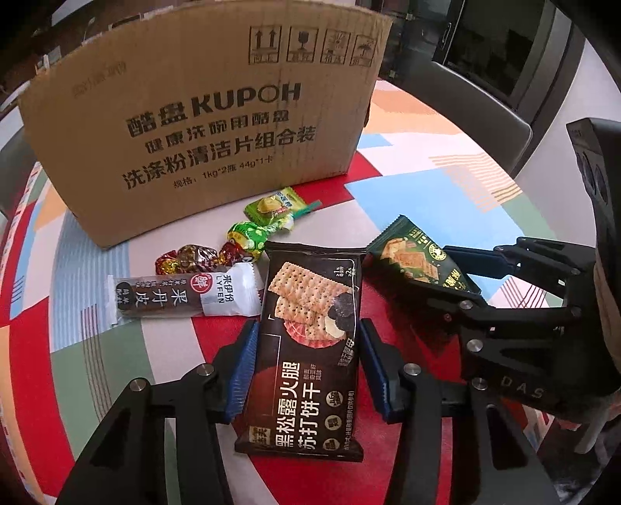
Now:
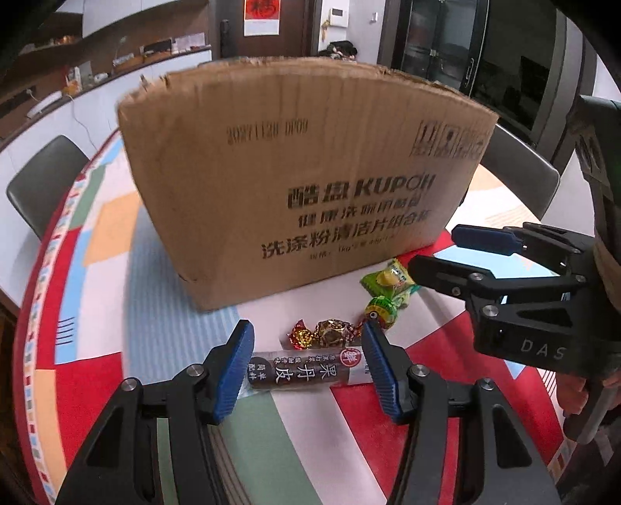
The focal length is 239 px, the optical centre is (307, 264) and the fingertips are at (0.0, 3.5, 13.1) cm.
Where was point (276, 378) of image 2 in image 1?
[136, 303]
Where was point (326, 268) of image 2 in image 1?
[201, 197]
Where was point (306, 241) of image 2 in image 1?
[162, 168]
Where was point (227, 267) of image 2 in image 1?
[100, 201]
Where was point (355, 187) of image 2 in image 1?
[191, 106]
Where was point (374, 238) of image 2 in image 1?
[244, 160]
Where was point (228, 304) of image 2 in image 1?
[121, 240]
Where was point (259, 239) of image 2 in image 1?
[119, 170]
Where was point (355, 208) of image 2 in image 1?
[201, 127]
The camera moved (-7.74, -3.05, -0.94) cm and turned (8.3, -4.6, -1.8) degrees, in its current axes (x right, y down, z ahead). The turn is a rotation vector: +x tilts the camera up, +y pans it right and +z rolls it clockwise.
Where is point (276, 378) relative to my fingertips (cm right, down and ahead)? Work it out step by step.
Same point in image 1: (136, 303)
Lens distortion: too large to triangulate
Estimated depth ≈ 13.0 cm
Right of the camera ≈ -1.8 cm
Down from the camera ≈ 6.8 cm
Offset = (right, down, depth) - fingertips = (-1.8, 6.8, 13.0) - (0.0, 3.5, 13.1) = (-1.8, 3.3, -0.1) cm
Is that point where the fingertips would close? no
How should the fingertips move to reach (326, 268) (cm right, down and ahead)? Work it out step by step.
Same point in image 1: (201, 197)
Lens distortion: too large to triangulate
Estimated depth ≈ 17.8 cm
Right of the camera = (x - centre x) × depth / focal length = (326 - 307) × 17.8 / 239 = 1.4 cm
Down from the camera = (y - centre y) × depth / focal length = (268 - 264) × 17.8 / 239 = 0.3 cm
Offset = (right, down, depth) - fingertips = (1.4, 0.3, 17.8) - (0.0, 3.5, 13.1) = (1.4, -3.2, 4.7) cm
Is that point where the fingertips would close? no
